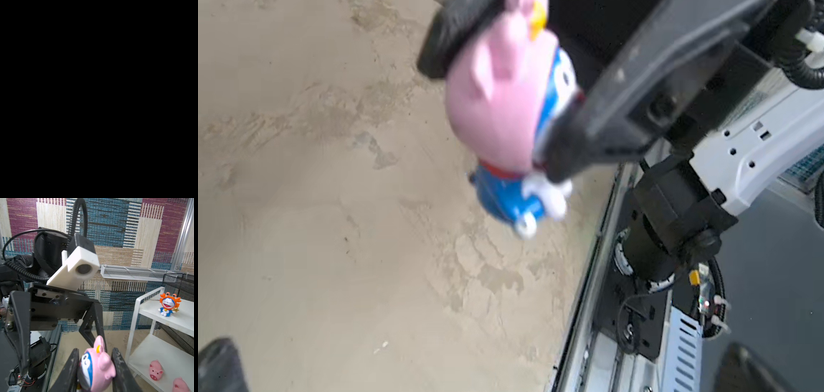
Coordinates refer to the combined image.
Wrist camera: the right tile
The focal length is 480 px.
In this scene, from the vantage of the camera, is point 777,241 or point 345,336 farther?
point 777,241

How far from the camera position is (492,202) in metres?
0.108

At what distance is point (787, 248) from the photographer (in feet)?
2.301

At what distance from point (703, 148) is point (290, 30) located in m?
0.523

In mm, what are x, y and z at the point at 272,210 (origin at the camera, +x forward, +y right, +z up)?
(471, -234, -10)

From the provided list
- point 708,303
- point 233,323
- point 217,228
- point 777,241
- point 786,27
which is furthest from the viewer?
point 777,241

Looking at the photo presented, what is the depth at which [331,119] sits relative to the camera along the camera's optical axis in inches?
21.73

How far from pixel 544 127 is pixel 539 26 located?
1.9cm

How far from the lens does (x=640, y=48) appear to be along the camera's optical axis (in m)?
0.098

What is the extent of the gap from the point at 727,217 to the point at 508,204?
0.414 meters

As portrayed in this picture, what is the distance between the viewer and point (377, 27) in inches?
26.38

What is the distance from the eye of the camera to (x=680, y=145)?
0.174m

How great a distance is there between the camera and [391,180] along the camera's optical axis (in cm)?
53.6

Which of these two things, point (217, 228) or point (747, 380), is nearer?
point (747, 380)

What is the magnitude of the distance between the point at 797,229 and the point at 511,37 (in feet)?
2.514

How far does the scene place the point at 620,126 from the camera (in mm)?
97

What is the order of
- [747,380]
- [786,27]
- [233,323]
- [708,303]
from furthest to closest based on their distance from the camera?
[708,303] > [233,323] > [786,27] > [747,380]

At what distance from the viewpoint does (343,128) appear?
1.809ft

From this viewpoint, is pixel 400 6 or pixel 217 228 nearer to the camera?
pixel 217 228

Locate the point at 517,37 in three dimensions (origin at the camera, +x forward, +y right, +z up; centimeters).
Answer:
(8.7, 0.1, 2.8)

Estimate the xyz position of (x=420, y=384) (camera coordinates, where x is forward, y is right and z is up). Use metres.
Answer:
(0.440, -0.078, -0.142)

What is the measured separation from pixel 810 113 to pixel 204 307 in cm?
53.0

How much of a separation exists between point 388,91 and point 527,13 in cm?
54.9
